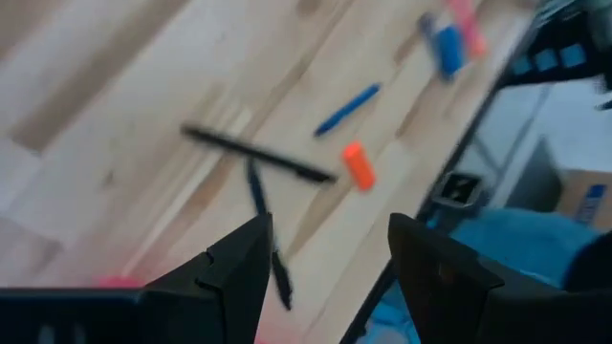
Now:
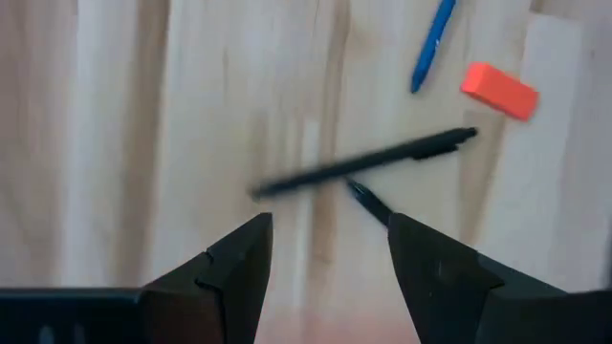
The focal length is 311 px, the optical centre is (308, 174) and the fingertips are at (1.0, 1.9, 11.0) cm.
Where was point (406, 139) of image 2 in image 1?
[296, 160]
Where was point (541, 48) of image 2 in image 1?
[390, 158]
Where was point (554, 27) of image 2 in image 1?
[400, 151]
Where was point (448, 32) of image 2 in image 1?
[353, 115]
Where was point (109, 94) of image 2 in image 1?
out of view
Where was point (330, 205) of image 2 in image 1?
[227, 169]
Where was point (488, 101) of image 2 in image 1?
[352, 168]
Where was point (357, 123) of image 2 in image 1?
[275, 131]
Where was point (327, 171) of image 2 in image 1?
[239, 147]
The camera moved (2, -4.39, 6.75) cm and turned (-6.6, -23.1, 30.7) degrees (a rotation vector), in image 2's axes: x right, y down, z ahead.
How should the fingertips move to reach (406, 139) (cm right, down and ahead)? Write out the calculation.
Match in image 1: (296, 160)
Lens distortion: small
With the camera's turn undone = (296, 160) rotated by (6.6, 23.1, -30.7) degrees = (405, 97)
Disparity in y = 97 - 139 = -42 px
Pixels from centre = 97 - 174 = -77 px
Depth = (focal length × move down - pixels from centre × move ahead) / disparity = (311 × (-4.39) - (-77) × 6.75) / (-42) = (-1365.29 - (-519.75)) / (-42) = -845.54 / (-42) = 20.1 cm
Right of the camera = (x - centre x) × depth / focal length = (406 - 308) × 20.1 / 311 = 6.3 cm
Down from the camera = (y - centre y) × depth / focal length = (139 - 174) × 20.1 / 311 = -2.3 cm
Offset = (right, down, depth) - fingertips = (6.3, -2.3, 20.1) - (1.0, 1.9, 11.0) = (5.3, -4.2, 9.1) cm
If I closed now, would that point be between the fingertips? no
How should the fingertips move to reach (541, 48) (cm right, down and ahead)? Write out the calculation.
Match in image 1: (390, 158)
Lens distortion: small, but the parallax is too slight for a reliable depth
Depth by eye ≈ 20.7 cm
Right of the camera ≈ 15.8 cm
Down from the camera ≈ -8.6 cm
Offset = (right, down, depth) - fingertips = (15.8, -8.6, 20.7) - (1.0, 1.9, 11.0) = (14.8, -10.5, 9.7) cm
If I closed now, would that point be between the fingertips? no
